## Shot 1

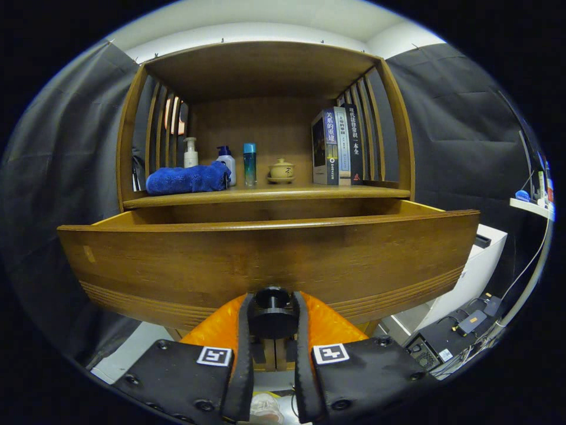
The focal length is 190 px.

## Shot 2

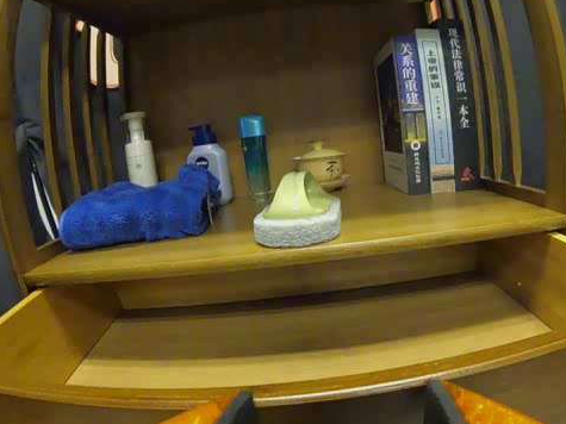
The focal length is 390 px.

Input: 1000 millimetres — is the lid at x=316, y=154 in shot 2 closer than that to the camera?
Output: Yep.
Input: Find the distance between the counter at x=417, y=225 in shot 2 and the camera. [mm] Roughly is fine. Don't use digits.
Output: Three hundred thirty-three millimetres.
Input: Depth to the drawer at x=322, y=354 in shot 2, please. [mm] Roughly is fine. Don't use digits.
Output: Three hundred thirty-eight millimetres.
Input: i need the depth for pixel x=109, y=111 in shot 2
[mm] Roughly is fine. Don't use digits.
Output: Five hundred fifty-six millimetres.
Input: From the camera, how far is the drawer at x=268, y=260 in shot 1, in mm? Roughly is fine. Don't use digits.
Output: One hundred thirty-nine millimetres.
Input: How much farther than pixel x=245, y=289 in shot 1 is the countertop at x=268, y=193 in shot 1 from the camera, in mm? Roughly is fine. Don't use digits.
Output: One hundred forty-five millimetres.
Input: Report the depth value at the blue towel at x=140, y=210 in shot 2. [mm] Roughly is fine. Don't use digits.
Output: Three hundred eighty-three millimetres.
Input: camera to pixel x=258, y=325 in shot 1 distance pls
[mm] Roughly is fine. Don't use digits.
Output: One hundred three millimetres.
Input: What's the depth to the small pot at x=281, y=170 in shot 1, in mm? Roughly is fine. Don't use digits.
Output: Five hundred fifty millimetres.
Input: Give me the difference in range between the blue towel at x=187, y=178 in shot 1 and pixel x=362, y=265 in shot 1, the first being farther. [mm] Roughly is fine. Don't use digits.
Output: One hundred eighty-seven millimetres.
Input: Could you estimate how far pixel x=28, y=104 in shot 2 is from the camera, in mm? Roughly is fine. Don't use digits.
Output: Nine hundred seventy-three millimetres.
